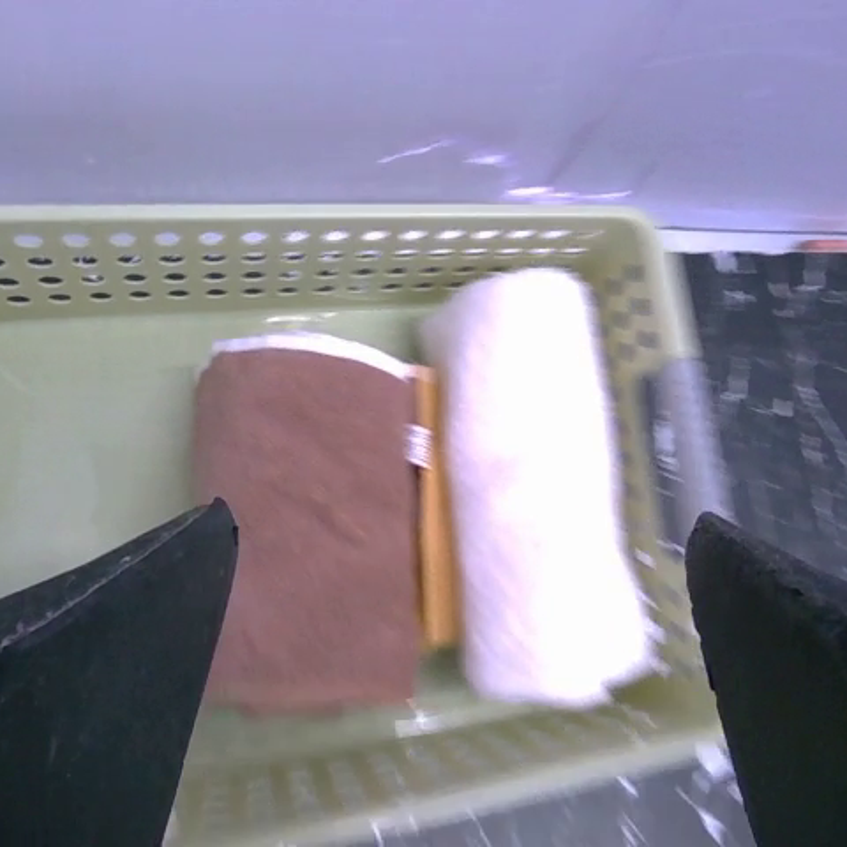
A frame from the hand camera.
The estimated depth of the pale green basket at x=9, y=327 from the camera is 29.9 cm.
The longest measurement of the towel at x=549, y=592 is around 16.6 cm.
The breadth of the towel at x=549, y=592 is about 6.6 cm.
